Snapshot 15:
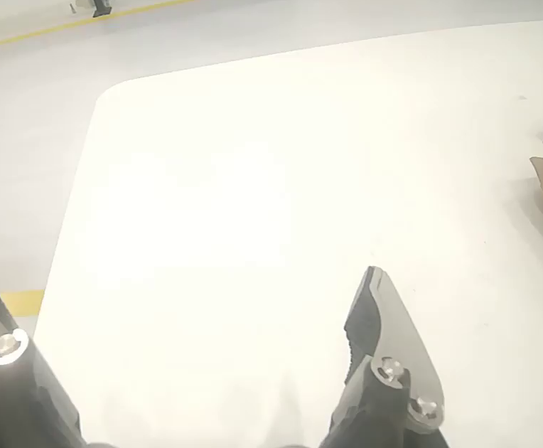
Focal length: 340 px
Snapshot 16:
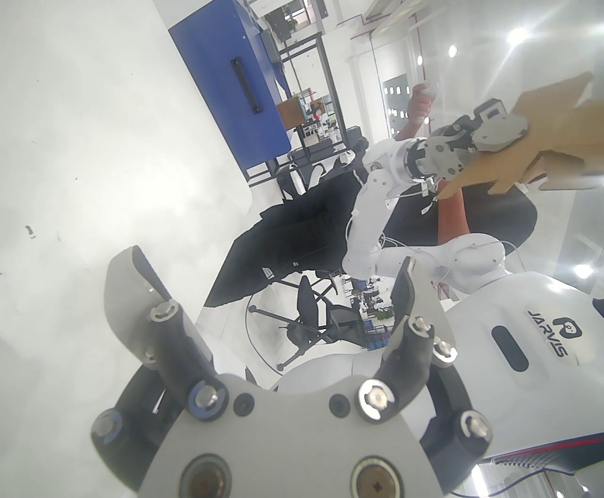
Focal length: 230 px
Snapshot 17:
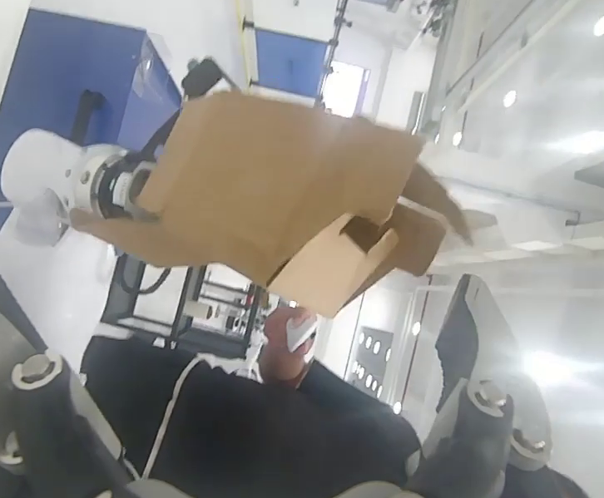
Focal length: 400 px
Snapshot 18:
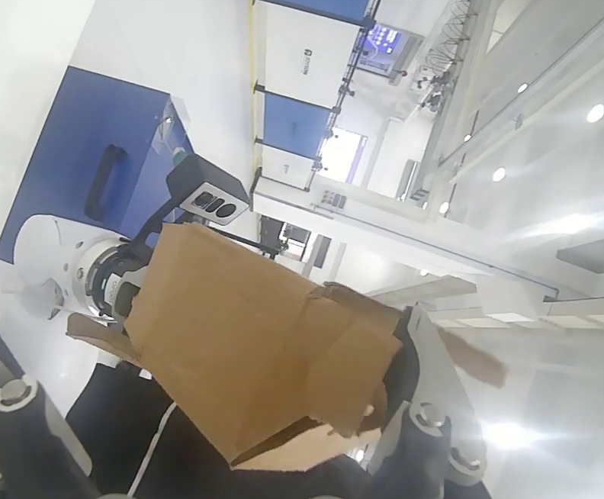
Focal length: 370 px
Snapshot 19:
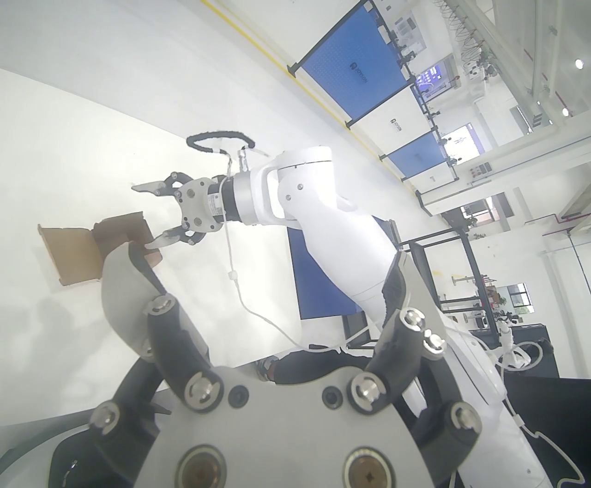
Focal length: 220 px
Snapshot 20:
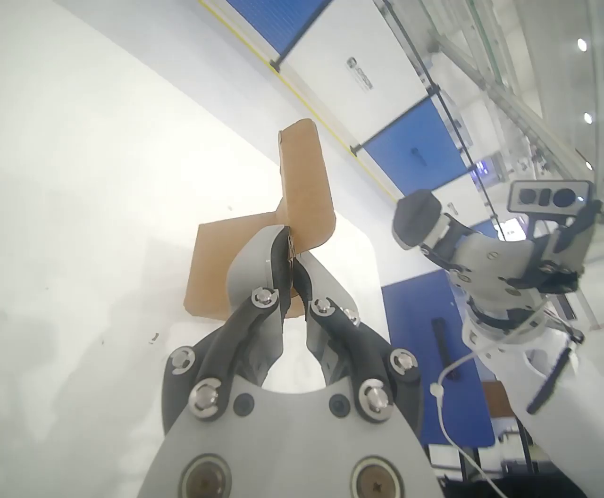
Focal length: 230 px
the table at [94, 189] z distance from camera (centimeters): 23.3
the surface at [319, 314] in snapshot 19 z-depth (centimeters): 73.0
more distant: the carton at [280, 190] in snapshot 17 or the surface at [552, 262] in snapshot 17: surface at [552, 262] in snapshot 17
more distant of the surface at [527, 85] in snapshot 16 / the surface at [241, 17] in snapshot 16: surface at [527, 85] in snapshot 16
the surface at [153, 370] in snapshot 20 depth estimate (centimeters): 21.0
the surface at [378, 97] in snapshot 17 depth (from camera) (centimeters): 671.2
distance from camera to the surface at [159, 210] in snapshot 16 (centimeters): 32.9
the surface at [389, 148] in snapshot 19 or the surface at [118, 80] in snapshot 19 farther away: surface at [389, 148] in snapshot 19
